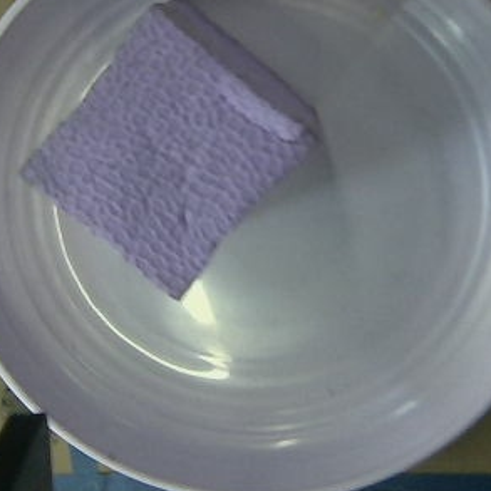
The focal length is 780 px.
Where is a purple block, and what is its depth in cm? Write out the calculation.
Location: (188, 129)
Edges: (101, 236), (249, 54)
Size in the image = sqrt((249 - 101)**2 + (236 - 54)**2) = 235 px
Physical size ~ 7.5 cm
Depth = focal length * physical size / size in the image = 780 * 7.5 / 235 = 24.9 cm
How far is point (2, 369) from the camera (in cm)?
26.1
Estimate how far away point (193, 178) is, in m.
0.24
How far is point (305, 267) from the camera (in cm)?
26.9
